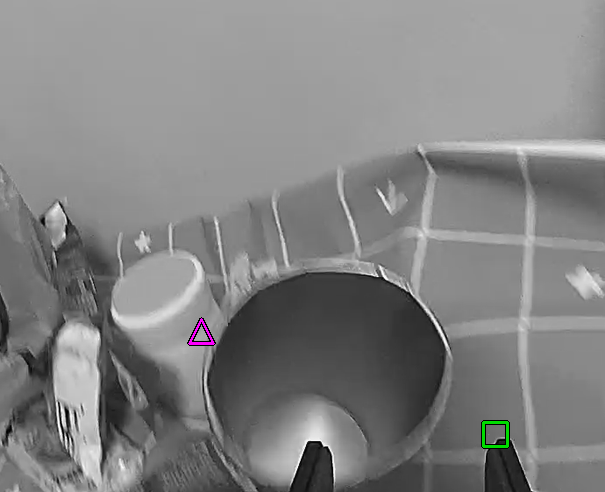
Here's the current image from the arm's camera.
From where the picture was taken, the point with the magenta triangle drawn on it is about 0.234 m away.
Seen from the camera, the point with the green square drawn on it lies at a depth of 0.170 m.
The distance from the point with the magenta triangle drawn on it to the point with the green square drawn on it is 0.131 m.
